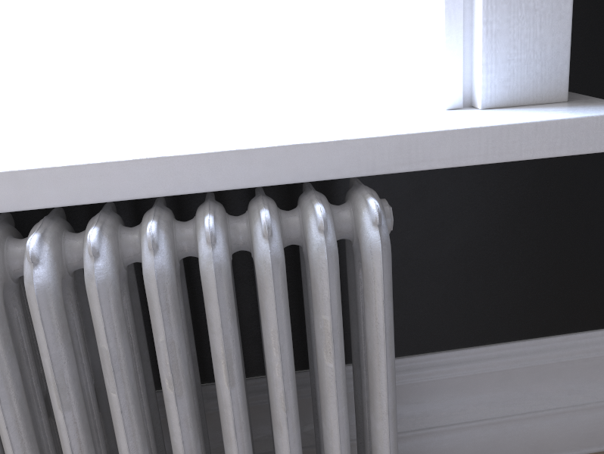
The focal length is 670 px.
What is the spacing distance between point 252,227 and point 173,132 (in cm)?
30

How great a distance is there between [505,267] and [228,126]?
72cm

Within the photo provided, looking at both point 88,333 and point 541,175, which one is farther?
point 541,175

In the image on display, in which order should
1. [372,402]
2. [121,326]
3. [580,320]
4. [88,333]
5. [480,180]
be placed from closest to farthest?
[121,326], [372,402], [88,333], [480,180], [580,320]

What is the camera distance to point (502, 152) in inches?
44.5

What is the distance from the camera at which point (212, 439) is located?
1.55 metres

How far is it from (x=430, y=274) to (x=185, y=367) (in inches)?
25.3

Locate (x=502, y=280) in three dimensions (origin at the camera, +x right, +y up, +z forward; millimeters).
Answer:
(467, -125, 1537)

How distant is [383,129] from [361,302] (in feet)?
1.02

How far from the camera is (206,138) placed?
3.87 feet

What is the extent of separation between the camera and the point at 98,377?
50.1 inches

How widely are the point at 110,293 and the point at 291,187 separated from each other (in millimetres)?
496

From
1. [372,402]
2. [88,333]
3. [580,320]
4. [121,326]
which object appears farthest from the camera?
[580,320]

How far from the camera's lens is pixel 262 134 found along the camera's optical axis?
3.86ft

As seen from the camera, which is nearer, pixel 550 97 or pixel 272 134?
pixel 272 134

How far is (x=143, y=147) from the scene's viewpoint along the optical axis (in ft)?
3.74

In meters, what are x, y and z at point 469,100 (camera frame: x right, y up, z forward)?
(0.33, 0.25, 1.30)

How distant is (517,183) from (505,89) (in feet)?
0.92

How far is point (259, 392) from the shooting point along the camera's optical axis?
1529 millimetres

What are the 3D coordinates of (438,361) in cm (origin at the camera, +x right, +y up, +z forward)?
(32, -32, 157)

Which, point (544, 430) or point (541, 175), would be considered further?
point (544, 430)

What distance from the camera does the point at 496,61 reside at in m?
1.24

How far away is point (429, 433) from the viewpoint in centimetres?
160
